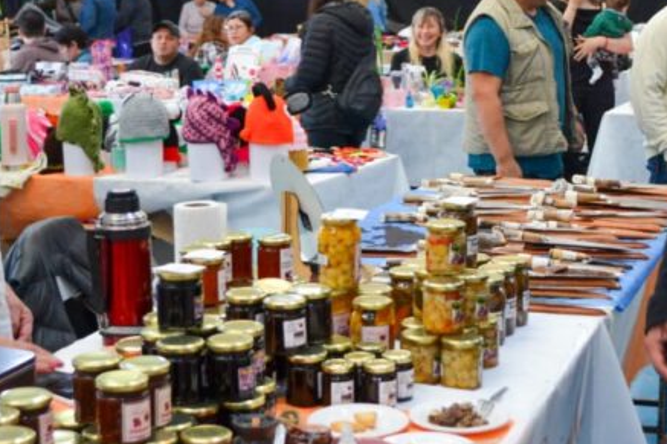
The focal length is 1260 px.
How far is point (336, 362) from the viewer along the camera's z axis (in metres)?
2.06

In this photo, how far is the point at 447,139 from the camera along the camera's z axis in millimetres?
7146

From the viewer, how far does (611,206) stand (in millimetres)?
3879

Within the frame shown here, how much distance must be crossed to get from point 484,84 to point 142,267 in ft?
7.59

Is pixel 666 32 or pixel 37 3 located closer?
pixel 666 32

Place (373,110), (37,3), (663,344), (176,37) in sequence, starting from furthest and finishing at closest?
(37,3)
(176,37)
(373,110)
(663,344)

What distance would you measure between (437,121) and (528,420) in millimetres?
5133

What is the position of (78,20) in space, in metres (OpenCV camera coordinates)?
(-2.52, -1.99, 12.42)

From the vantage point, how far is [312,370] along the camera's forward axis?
203cm

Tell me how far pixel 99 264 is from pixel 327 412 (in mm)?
531

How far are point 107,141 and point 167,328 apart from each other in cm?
316

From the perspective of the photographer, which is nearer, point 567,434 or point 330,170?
point 567,434

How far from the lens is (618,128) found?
637 centimetres

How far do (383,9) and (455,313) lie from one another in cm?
1140

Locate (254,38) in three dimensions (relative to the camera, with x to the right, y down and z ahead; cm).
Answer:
(-55, -127, 868)

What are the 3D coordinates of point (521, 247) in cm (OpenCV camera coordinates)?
(49, 7, 329)

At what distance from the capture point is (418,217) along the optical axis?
3.58m

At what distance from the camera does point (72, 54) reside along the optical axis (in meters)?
8.63

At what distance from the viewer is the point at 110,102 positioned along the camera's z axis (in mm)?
5344

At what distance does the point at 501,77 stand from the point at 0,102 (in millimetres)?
2391

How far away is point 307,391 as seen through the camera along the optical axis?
2034mm

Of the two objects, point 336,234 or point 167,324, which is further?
point 336,234

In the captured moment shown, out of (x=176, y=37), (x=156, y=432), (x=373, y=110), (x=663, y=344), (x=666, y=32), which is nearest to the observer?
(x=156, y=432)
